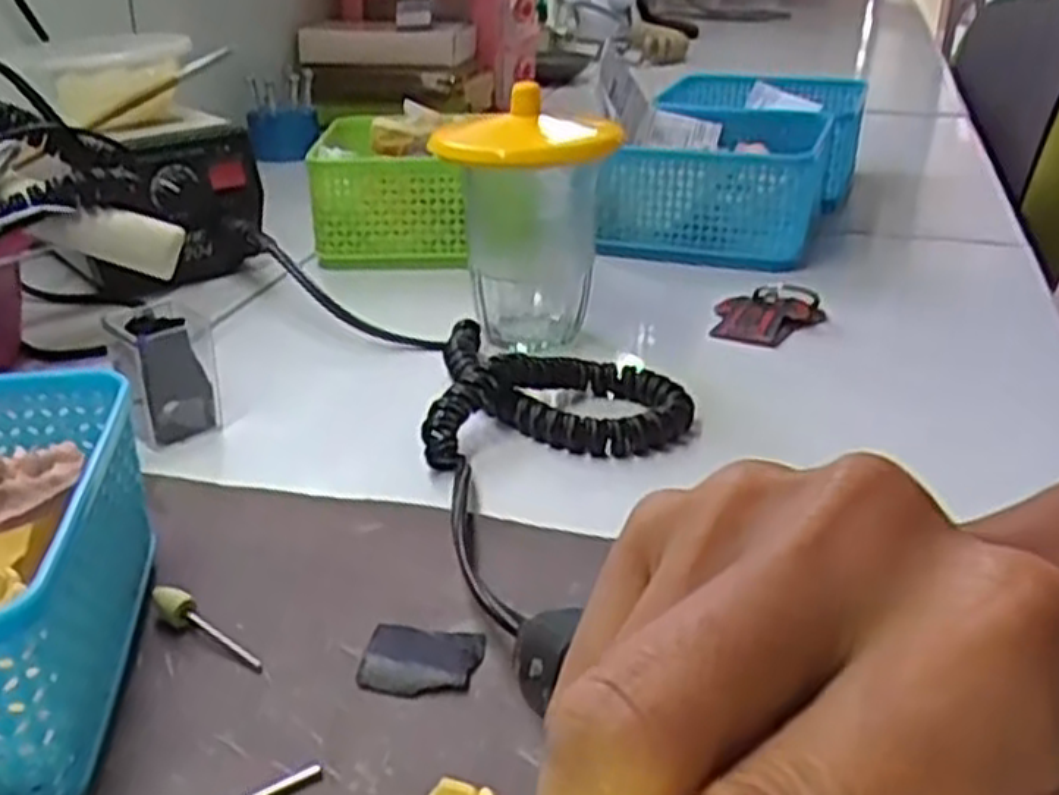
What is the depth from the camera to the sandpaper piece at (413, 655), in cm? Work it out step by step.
Opposite edges: (363, 653), (480, 665)
True span across the view ≈ 3.3 cm
Apparent span = √((480 − 363)² + (665 − 653)²) = 118 px
Focal length ≈ 1050 px
Depth = focal length × true span ÷ apparent span = 1050 × 3.3 ÷ 118 = 29.4 cm
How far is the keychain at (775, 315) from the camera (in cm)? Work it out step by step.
Opposite edges: (709, 335), (820, 298)
True span across the view ≈ 5.7 cm
Apparent span = √((820 − 709)² + (335 − 298)²) = 117 px
Depth = focal length × true span ÷ apparent span = 1050 × 5.7 ÷ 117 = 51.2 cm
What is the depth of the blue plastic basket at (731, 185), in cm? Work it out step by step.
Opposite edges: (600, 176), (853, 176)
True span across the view ≈ 16.4 cm
Apparent span = 853 − 600 = 253 px
Depth = focal length × true span ÷ apparent span = 1050 × 16.4 ÷ 253 = 68.1 cm
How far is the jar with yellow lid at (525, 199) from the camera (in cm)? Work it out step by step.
Opposite edges: (530, 79), (528, 353)
True span across the view ≈ 12.8 cm
Apparent span = √((530 − 528)² + (353 − 79)²) = 274 px
Depth = focal length × true span ÷ apparent span = 1050 × 12.8 ÷ 274 = 49.1 cm
